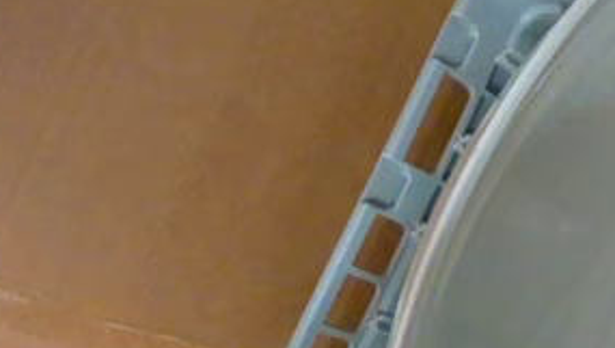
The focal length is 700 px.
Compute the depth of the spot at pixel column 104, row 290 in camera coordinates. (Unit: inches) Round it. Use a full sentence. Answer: The estimated depth of the spot at pixel column 104, row 290 from the camera is 19 in.
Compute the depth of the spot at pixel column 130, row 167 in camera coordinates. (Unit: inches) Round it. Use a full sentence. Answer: The estimated depth of the spot at pixel column 130, row 167 from the camera is 19 in.
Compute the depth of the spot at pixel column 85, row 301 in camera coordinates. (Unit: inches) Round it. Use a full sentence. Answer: The estimated depth of the spot at pixel column 85, row 301 from the camera is 19 in.
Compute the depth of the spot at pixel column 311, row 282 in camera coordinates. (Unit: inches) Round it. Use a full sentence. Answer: The estimated depth of the spot at pixel column 311, row 282 from the camera is 21 in.
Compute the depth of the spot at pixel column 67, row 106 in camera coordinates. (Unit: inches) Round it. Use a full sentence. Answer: The estimated depth of the spot at pixel column 67, row 106 from the camera is 18 in.
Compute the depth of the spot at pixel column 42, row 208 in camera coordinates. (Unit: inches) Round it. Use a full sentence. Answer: The estimated depth of the spot at pixel column 42, row 208 from the camera is 18 in.
